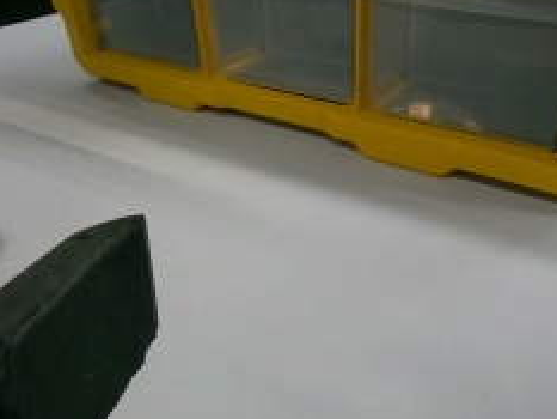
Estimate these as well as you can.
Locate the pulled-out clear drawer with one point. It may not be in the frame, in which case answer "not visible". not visible
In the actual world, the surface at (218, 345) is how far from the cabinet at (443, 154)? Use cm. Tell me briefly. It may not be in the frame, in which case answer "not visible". About 15.7 centimetres, straight-line.
